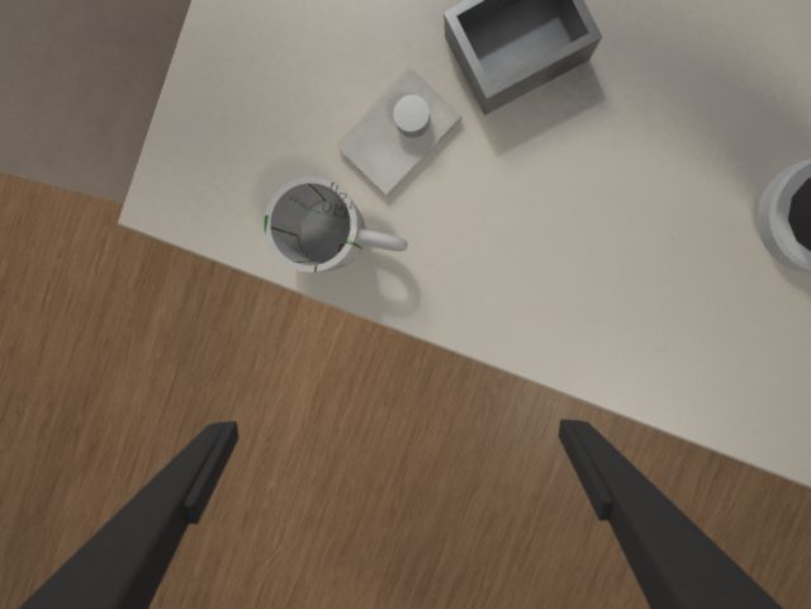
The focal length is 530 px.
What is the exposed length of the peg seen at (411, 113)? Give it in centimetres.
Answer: 2
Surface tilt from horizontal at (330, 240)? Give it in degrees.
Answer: 0
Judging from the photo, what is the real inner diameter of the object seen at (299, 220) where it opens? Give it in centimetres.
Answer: 6
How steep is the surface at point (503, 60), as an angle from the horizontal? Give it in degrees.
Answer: 0
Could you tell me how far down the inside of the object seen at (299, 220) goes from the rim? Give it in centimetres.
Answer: 6
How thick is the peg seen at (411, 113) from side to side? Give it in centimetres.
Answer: 3
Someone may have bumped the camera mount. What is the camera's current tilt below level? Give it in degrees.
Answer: 84
